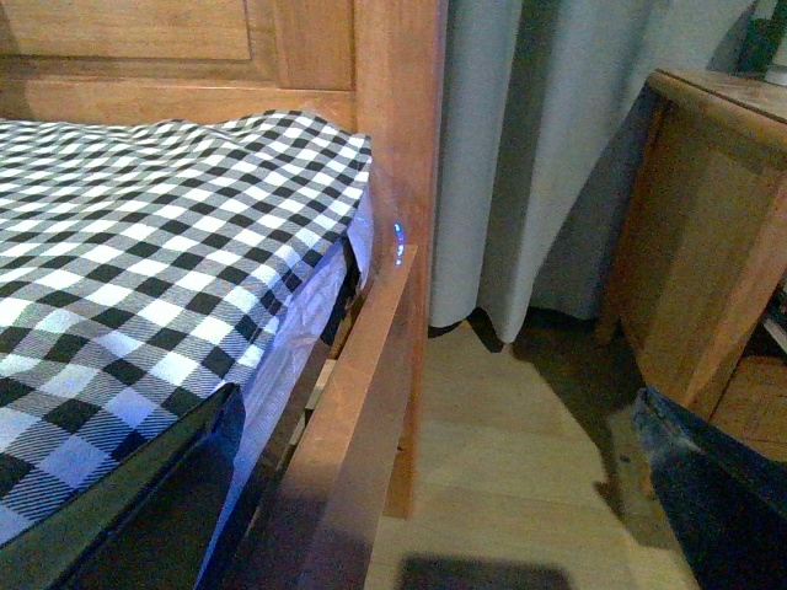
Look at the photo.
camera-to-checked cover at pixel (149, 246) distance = 8.4 in
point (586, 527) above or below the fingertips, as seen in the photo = Below
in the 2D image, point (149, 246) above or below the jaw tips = Above
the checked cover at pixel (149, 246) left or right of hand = Left
